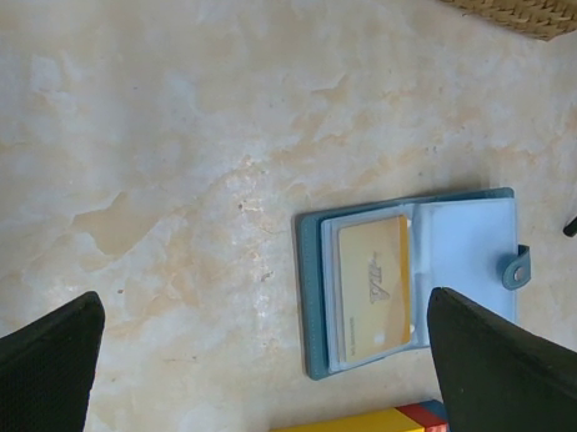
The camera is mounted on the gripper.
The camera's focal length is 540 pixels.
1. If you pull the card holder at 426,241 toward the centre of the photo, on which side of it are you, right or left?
left
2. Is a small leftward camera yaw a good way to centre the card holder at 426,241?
no
